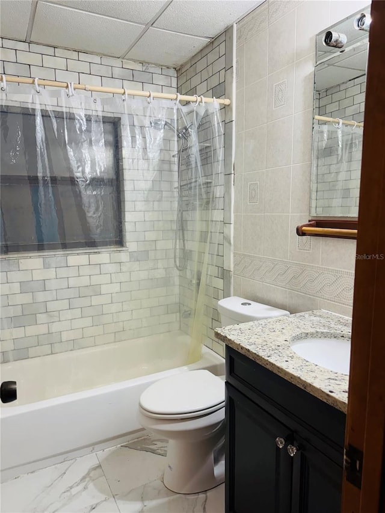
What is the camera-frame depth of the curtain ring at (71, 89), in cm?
189.2
